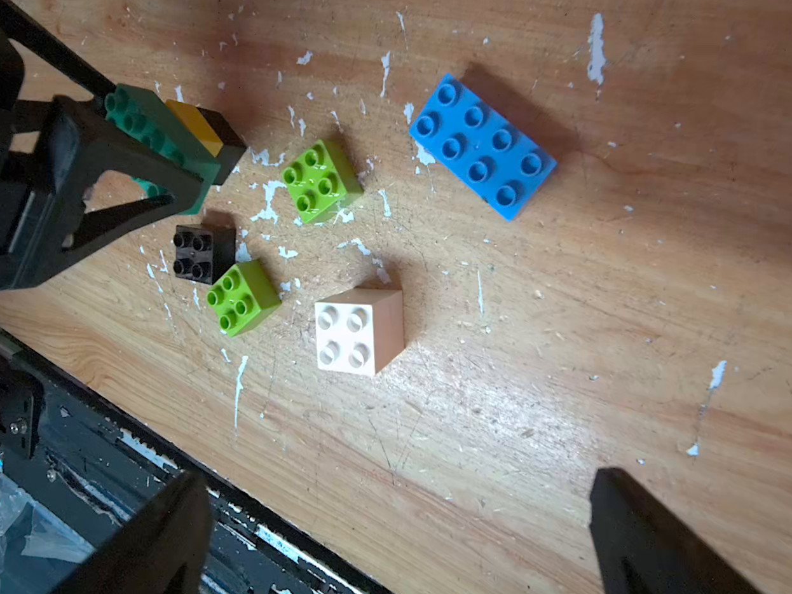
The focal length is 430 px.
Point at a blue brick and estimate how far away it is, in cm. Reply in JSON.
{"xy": [498, 162], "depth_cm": 19.0}
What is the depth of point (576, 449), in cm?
20.5
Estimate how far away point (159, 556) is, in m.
0.08
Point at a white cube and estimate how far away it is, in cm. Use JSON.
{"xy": [358, 318], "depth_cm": 20.1}
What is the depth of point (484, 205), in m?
0.21
